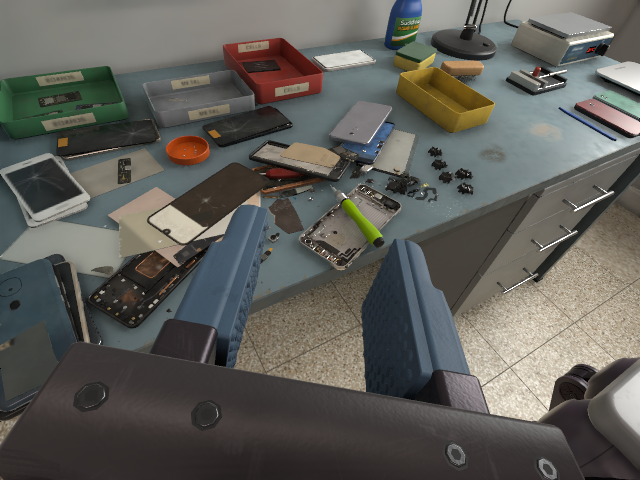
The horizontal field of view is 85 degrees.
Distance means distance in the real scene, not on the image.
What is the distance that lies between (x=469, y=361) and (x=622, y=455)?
67.5cm

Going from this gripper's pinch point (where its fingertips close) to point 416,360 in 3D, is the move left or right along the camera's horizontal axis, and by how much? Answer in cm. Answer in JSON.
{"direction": "right", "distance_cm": 2.3}

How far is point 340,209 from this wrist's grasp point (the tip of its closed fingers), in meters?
0.359

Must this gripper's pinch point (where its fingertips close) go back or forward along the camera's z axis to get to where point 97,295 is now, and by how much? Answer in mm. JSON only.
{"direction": "forward", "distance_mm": 238}

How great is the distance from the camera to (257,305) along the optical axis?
0.391 m

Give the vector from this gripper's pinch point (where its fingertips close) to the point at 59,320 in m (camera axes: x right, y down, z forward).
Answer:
(-0.236, 0.065, 0.187)

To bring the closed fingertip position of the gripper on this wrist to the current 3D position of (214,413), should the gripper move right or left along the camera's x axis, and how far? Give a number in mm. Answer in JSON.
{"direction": "left", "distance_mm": 17}

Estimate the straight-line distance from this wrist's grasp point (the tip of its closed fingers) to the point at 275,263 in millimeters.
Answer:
292

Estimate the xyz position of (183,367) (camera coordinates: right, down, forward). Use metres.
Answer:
(-0.024, 0.022, 0.062)

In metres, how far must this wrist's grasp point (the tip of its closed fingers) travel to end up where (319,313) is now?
1.085

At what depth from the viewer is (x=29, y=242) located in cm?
40.9

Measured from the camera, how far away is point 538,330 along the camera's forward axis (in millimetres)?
1210

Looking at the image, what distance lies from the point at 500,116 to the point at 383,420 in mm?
775

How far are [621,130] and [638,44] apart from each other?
1236mm

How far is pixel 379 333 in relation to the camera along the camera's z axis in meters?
0.115

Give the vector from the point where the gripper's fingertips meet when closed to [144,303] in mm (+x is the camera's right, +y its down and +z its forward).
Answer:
(-183, 58, 236)

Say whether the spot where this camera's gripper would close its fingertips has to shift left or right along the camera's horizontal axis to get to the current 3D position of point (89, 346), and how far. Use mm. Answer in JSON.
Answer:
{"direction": "left", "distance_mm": 40}

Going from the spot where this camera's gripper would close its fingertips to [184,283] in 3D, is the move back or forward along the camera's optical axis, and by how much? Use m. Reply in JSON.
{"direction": "forward", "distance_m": 0.259}

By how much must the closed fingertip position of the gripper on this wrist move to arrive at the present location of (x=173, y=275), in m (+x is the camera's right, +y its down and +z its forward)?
(-0.163, 0.031, 0.260)

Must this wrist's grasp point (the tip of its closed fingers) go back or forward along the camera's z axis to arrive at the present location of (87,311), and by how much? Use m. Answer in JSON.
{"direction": "forward", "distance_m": 0.219}
